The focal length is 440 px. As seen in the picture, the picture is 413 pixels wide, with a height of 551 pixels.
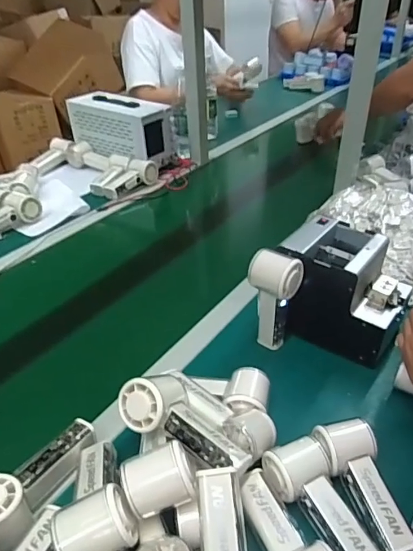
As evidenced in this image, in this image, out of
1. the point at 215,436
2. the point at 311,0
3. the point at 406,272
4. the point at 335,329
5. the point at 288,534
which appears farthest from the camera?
the point at 311,0

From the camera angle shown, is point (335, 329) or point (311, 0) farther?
point (311, 0)

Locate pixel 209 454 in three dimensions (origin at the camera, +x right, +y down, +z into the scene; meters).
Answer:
(0.003, 0.185, 0.429)

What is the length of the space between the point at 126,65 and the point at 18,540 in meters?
1.71

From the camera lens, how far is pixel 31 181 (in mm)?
1138

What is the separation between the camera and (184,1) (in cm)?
113.7

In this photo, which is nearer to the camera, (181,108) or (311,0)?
(181,108)

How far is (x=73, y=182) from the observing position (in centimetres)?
129.3

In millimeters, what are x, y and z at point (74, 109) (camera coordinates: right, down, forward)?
(-343, -429, 1274)

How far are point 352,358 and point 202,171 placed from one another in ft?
2.90

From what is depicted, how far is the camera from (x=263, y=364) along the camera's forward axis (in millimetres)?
637

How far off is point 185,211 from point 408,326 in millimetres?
981

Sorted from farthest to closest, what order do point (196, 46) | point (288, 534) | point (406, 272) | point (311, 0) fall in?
point (311, 0)
point (196, 46)
point (406, 272)
point (288, 534)

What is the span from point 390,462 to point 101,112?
1.11 metres

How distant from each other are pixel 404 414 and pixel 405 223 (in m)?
0.44

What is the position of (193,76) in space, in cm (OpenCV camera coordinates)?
(-2.5, -49.4, 120.2)

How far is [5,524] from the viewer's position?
39.9 centimetres

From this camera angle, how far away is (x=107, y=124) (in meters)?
1.26

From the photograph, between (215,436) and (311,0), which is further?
(311,0)

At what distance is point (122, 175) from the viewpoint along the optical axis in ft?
3.83

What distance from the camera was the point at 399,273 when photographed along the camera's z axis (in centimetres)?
78.4

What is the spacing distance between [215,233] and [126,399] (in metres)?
1.07

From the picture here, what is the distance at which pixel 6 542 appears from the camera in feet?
1.29
